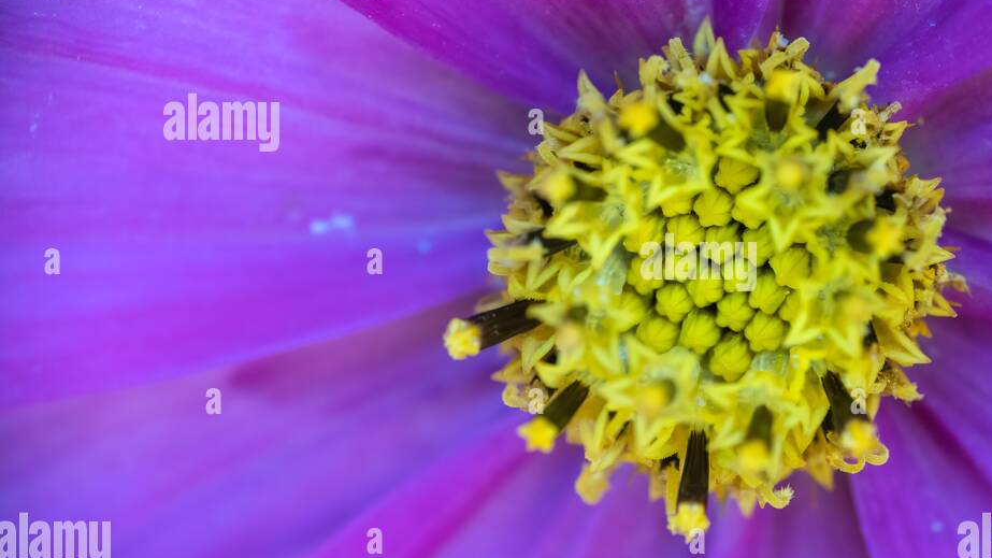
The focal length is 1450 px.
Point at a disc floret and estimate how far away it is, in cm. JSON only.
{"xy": [717, 277], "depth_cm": 3.8}
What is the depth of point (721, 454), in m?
0.040
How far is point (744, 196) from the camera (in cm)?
3.7
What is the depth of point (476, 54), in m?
0.038
